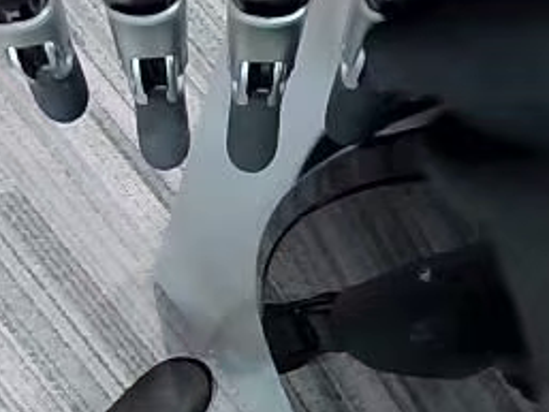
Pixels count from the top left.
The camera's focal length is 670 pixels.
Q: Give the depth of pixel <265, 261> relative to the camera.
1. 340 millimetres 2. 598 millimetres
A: 1. 340 millimetres
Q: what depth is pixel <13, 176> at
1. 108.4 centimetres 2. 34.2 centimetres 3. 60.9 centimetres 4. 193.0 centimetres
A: 3. 60.9 centimetres
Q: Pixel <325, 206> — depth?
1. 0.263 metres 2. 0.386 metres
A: 1. 0.263 metres
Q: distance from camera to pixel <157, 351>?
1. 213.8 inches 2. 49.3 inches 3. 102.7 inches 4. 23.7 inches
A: 4. 23.7 inches
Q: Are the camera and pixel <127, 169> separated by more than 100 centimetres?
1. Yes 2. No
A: 2. No
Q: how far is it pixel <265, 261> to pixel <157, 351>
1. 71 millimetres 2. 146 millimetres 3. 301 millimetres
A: 3. 301 millimetres
